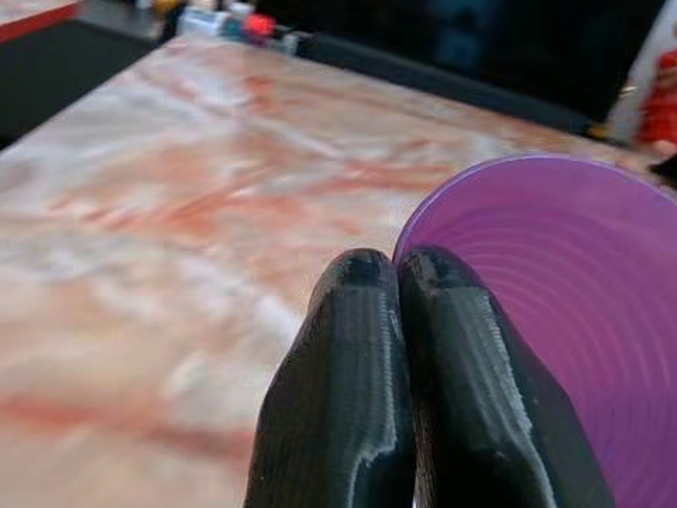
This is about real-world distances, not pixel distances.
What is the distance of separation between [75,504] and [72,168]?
26.5 centimetres

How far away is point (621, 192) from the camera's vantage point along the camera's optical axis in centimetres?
12.4

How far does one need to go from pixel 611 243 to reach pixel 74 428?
0.684 feet

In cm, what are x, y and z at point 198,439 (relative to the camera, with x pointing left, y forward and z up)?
(5.8, 24.2, -7.7)

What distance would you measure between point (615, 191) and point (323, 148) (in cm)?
45.6

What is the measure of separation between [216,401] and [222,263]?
0.366ft

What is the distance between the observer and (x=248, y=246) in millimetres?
380

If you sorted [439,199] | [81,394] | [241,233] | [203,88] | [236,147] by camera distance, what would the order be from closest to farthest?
1. [439,199]
2. [81,394]
3. [241,233]
4. [236,147]
5. [203,88]

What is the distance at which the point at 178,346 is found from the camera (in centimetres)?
28.4

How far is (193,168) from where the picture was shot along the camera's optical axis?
45.5 cm

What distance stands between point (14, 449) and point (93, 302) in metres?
0.091

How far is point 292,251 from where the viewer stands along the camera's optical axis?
0.387 meters

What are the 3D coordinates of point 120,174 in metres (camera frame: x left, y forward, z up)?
(0.158, 0.417, 0.058)

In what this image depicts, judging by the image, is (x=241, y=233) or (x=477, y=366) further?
(x=241, y=233)

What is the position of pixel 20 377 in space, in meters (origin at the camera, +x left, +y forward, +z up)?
(0.134, 0.245, -0.052)

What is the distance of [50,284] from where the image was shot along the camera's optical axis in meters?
0.298

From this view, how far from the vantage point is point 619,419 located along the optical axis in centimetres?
13.1

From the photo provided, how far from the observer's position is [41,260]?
1.026ft

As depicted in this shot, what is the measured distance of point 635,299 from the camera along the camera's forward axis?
132 mm

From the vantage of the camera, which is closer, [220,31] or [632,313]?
[632,313]

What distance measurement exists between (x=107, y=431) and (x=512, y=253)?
0.589 ft

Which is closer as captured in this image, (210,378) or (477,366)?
(477,366)

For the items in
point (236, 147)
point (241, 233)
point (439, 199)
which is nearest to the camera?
point (439, 199)
